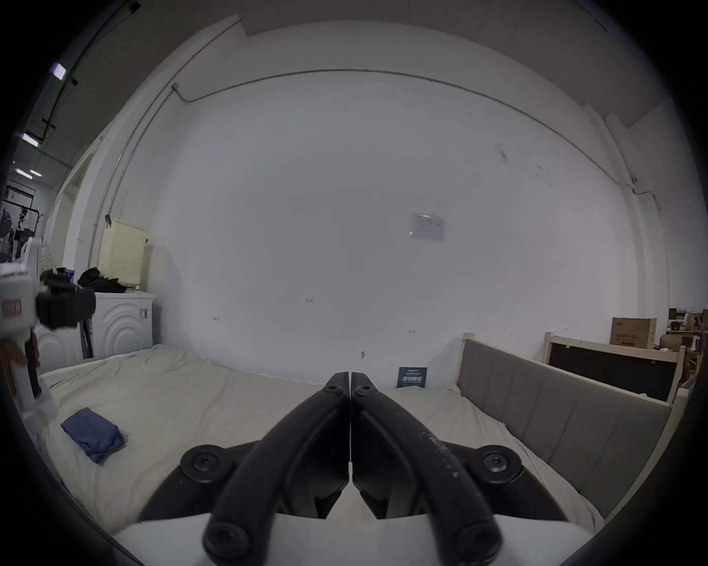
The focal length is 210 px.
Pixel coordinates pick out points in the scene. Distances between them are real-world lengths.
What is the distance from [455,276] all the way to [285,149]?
1.46m

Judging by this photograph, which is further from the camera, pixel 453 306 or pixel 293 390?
pixel 453 306

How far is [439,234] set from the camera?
1216 mm

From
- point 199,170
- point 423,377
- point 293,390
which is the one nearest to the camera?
point 293,390

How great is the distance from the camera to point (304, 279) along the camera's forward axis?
120.1 cm

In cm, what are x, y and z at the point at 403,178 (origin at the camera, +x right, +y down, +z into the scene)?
(32.6, -69.4, 124.2)

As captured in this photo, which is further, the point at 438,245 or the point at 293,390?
the point at 438,245

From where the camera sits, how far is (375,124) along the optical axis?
1.27 metres

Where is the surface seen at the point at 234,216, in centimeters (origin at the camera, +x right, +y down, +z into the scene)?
(-81.5, -45.5, 123.4)

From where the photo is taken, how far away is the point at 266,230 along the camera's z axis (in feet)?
4.01

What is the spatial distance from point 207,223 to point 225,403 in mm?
1215

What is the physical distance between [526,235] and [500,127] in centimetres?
112.8

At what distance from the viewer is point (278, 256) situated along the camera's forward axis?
1.21 meters

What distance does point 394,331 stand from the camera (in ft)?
3.86

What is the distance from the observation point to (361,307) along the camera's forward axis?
1.19 metres

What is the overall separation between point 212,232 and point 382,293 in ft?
4.04

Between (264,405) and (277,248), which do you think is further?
(277,248)

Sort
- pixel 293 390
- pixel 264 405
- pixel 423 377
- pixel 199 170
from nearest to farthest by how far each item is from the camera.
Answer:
pixel 264 405 → pixel 293 390 → pixel 423 377 → pixel 199 170

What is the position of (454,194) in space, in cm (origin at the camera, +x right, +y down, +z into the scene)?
(67.5, -60.2, 123.4)

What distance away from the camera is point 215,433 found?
1.509ft

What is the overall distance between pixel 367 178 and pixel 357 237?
406mm

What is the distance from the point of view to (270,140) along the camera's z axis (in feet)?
4.17

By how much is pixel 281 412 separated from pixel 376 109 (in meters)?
2.05
